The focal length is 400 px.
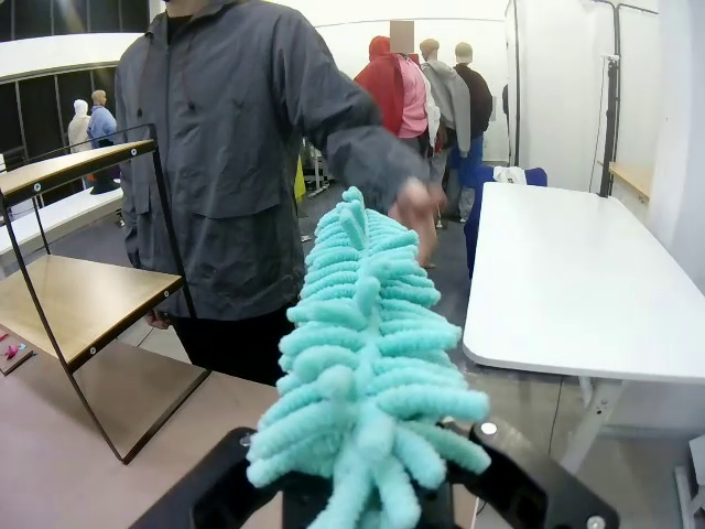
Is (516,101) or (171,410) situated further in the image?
(516,101)

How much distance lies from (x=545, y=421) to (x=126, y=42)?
296.37 inches

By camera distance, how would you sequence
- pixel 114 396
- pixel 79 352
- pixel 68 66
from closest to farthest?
pixel 79 352
pixel 114 396
pixel 68 66

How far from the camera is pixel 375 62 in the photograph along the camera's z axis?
1937mm

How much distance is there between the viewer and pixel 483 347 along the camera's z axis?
58.0 centimetres

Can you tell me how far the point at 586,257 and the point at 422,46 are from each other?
2.476 meters

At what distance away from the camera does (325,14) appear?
14.713 ft

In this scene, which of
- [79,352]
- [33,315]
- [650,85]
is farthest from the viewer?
[650,85]

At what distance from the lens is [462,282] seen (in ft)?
7.980

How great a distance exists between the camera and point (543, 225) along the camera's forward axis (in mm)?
1062

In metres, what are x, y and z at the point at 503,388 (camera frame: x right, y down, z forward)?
(0.665, 0.500, 1.618)

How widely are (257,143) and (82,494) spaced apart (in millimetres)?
569

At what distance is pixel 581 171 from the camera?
2967mm

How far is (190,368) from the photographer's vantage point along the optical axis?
0.567 m

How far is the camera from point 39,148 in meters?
4.773

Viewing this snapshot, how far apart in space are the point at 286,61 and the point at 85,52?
6651 millimetres

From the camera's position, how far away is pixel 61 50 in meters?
4.173

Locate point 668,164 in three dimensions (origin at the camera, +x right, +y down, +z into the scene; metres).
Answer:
(1.088, -0.381, 1.023)

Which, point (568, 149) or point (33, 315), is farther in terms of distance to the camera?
point (568, 149)

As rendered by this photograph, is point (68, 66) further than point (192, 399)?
Yes

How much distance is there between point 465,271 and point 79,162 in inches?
97.70

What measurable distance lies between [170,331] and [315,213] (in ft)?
6.180

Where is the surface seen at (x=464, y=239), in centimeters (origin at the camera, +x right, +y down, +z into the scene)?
(88.5, -28.2, 307.1)
